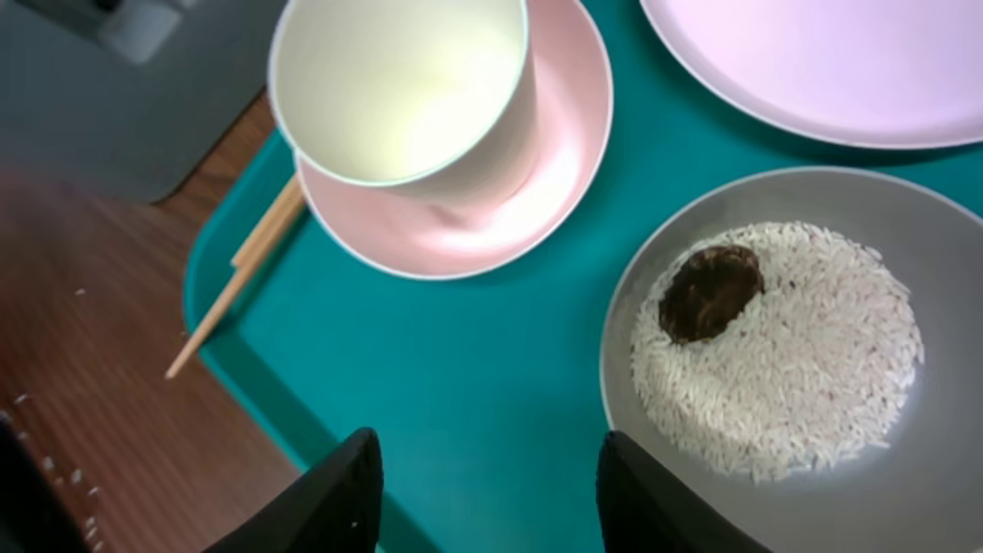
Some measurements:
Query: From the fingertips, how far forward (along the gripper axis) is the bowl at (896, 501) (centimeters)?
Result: The bowl at (896, 501): 3.8 centimeters.
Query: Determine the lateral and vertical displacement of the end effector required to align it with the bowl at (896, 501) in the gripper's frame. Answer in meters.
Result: Go 0.125 meters to the right and 0.055 meters down.
